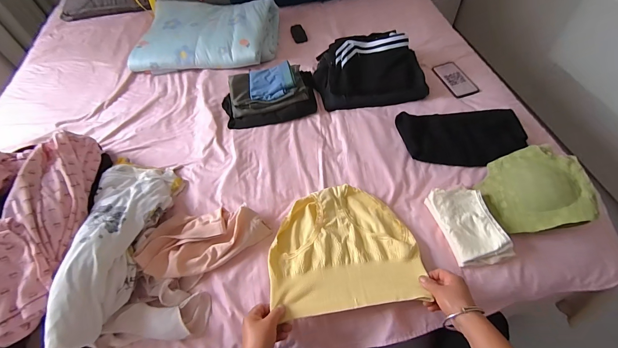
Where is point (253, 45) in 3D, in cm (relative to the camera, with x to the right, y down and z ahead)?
(-19.5, -44.6, 100.0)

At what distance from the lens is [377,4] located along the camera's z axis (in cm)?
129.4

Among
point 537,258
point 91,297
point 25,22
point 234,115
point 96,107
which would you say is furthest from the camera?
point 25,22

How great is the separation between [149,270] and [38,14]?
2006 millimetres

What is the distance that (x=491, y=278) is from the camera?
1.920 feet

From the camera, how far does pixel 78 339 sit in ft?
1.65

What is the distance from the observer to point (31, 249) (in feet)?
1.75

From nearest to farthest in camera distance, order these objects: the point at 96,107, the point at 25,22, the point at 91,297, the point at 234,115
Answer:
the point at 91,297, the point at 234,115, the point at 96,107, the point at 25,22

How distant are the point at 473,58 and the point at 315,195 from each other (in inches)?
29.28

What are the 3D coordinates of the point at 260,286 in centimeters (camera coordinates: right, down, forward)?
(-10.2, 23.7, 60.4)

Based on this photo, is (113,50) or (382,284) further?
(113,50)

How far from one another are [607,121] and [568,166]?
77.5 cm

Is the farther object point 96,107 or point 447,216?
point 96,107

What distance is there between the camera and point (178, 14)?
1.17 metres

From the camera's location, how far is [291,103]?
0.85m

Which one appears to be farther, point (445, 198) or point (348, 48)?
point (348, 48)

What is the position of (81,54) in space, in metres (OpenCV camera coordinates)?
(-0.969, -0.508, 1.221)

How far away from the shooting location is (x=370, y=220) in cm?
66.4

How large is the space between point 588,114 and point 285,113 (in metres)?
1.24

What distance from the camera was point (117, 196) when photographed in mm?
666

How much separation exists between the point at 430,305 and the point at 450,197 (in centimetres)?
25.2

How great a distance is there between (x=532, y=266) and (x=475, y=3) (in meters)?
1.75

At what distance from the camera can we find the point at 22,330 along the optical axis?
51.1 centimetres
